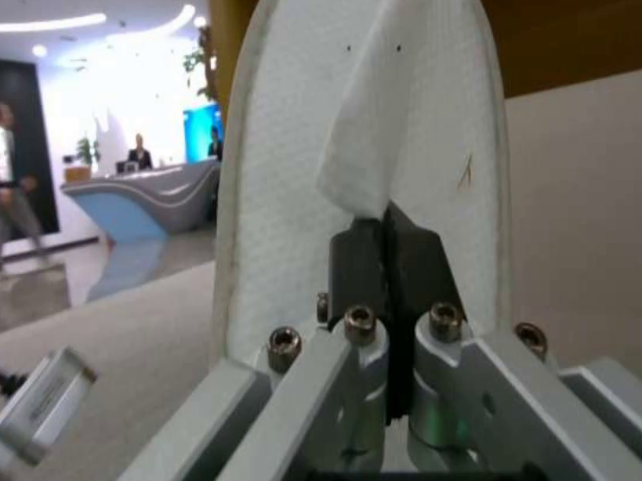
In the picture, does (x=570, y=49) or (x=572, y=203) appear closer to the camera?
(x=570, y=49)

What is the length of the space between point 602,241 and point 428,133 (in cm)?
74.0

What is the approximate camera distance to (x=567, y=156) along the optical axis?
0.727m

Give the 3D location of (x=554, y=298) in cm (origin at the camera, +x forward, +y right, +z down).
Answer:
(77.8, 49.6, 9.2)

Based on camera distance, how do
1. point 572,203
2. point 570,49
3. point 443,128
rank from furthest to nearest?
point 572,203 > point 570,49 > point 443,128

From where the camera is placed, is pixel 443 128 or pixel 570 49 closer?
pixel 443 128

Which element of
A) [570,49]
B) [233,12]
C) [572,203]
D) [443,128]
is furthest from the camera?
[572,203]

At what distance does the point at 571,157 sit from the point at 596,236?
12.6 cm

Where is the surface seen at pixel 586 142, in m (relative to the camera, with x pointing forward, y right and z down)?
(0.705, 0.520, -0.143)

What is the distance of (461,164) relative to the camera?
17.6cm

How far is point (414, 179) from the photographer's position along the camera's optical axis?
16.7cm

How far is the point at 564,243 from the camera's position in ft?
2.471

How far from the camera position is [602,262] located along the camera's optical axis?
2.353 feet

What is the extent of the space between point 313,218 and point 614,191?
77.6cm

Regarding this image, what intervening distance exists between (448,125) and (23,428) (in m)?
0.213

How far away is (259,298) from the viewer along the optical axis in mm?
159

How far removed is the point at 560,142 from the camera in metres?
0.731

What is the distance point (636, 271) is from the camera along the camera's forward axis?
685 mm

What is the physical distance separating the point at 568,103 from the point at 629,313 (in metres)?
0.329

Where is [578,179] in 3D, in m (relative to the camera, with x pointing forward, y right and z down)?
(0.721, 0.514, -0.091)

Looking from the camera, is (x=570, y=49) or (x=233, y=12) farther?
(x=570, y=49)

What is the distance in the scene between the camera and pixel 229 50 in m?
0.360

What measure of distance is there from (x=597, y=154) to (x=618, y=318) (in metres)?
0.246
